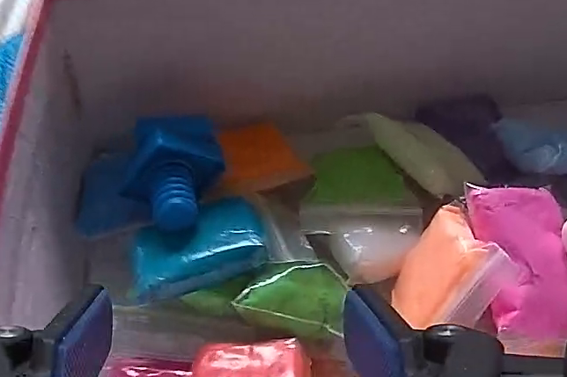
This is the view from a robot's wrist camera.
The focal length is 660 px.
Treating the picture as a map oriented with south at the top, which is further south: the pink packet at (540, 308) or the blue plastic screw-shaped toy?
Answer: The blue plastic screw-shaped toy
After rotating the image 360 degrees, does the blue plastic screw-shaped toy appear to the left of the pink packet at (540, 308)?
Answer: Yes
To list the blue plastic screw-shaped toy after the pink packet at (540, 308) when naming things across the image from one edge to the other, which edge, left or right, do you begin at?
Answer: Right
